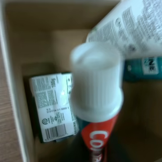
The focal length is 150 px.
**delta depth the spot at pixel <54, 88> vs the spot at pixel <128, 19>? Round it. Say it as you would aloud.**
Eight centimetres.

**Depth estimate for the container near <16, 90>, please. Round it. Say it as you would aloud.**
Twelve centimetres.

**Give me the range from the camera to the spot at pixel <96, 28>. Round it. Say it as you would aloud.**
Seventeen centimetres.

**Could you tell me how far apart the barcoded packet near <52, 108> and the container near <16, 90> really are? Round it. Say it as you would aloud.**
Eight centimetres.

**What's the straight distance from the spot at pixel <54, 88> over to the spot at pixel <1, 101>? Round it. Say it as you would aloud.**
Seven centimetres.

